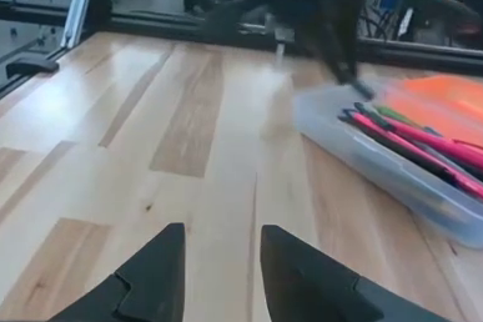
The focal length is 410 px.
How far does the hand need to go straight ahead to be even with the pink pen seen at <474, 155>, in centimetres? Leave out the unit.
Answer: 21.9
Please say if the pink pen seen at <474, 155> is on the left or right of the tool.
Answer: right
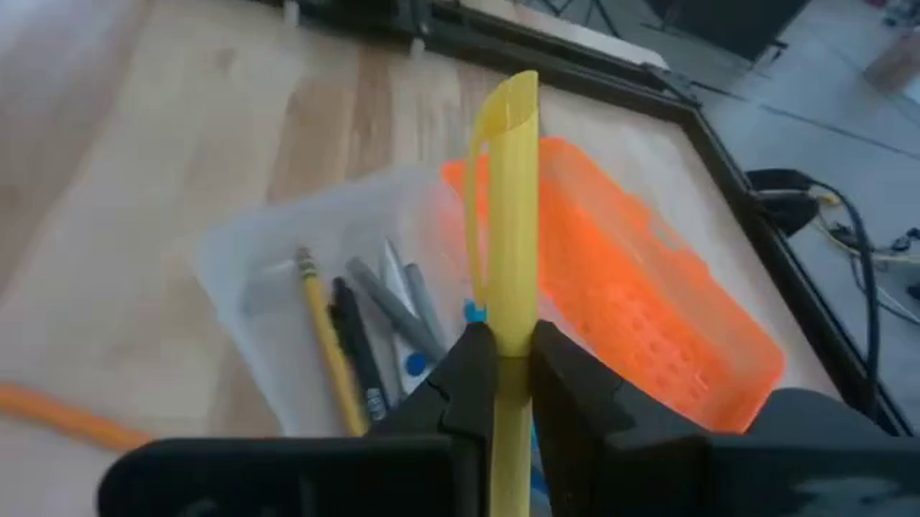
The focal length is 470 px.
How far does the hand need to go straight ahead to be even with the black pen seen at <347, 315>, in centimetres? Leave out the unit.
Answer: 10.2
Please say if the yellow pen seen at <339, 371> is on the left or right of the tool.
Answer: left
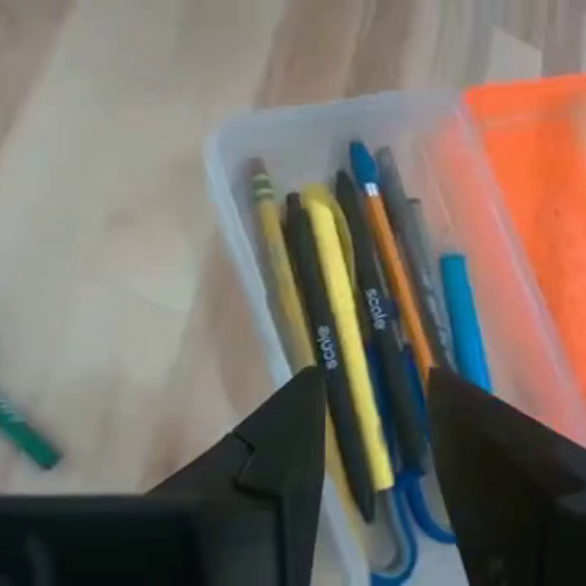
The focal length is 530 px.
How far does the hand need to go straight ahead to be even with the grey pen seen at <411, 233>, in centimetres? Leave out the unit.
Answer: 15.7
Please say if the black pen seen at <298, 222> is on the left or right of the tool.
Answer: left
